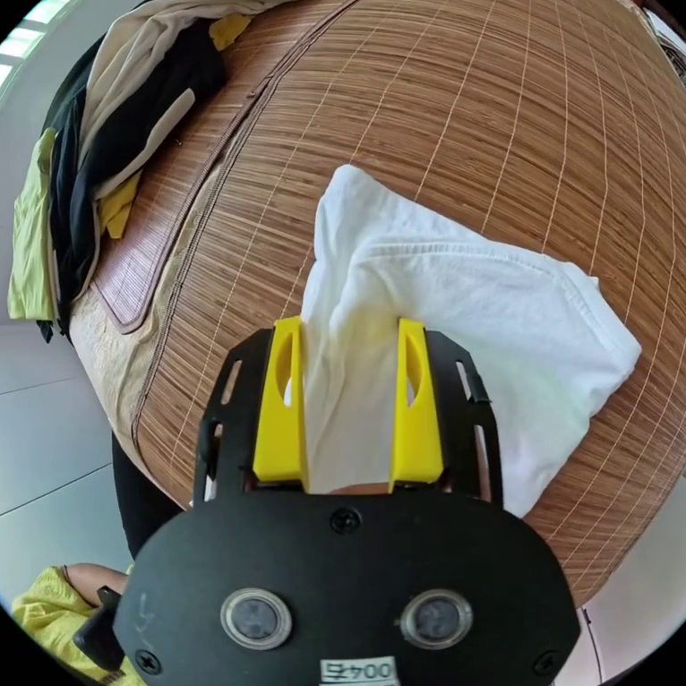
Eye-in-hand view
[request] Depth of the spot at (257,131) from the viewer? No need to be exact. Don't use digits.
[reply] two hundred fifteen millimetres
[request] Say how far the spot at (257,131) is from the spot at (186,439). No need to be exact. Don't use digits.
[reply] three hundred sixty-eight millimetres
[request] Please give distance of the spot at (386,124) from the spot at (210,247). No need to be exact. Don't use digits.
[reply] two hundred twenty-three millimetres
[request] In the actual world, the spot at (257,239) is how far from the spot at (485,248)? No need to be exact. Don't use digits.
[reply] two hundred three millimetres
[request] Camera distance of the spot at (565,332)? No need to be exact. Don't use digits.
[reply] one hundred forty-four millimetres
[request] Is the spot at (485,248) further back in the scene than the spot at (257,239)? True or false?
[reply] false
[request] Please tell me the depth of the spot at (186,439) as seen from the camera. No need to be exact. Don't use digits.
[reply] two hundred fifty-four millimetres
